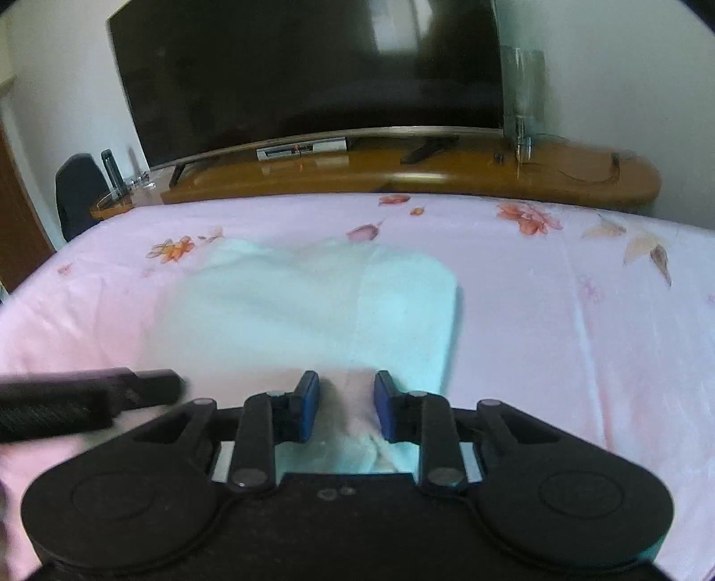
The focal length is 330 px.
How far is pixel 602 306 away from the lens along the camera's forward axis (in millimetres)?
200

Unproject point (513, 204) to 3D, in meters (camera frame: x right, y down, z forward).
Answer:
(0.187, -0.113, 0.333)

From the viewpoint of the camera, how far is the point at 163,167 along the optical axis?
3.458ft

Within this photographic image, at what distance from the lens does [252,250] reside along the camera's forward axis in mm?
273

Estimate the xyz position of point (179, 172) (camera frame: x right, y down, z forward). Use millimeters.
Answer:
(-608, -472, 1024)

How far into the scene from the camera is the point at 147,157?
1037 mm

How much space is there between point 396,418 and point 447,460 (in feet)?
0.134

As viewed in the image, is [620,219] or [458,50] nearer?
[620,219]

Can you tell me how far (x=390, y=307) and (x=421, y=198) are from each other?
0.719 feet

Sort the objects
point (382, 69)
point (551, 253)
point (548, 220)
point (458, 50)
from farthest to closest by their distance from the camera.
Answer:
point (382, 69)
point (458, 50)
point (548, 220)
point (551, 253)

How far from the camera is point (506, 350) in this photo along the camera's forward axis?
0.191 metres

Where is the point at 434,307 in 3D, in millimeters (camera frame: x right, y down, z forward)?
(53, 2, 200)

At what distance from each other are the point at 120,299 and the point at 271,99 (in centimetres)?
73.9

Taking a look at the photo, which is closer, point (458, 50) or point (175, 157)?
point (458, 50)

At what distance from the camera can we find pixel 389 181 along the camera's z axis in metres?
0.676

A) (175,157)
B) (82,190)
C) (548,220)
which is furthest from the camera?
(82,190)

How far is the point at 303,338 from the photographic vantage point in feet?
0.613

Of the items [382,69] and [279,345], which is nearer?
[279,345]

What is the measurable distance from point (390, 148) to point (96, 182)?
188.6 cm

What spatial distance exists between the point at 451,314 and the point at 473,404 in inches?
2.26

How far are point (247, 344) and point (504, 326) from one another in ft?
0.541

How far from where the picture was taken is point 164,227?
430 mm

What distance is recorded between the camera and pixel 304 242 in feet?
1.077
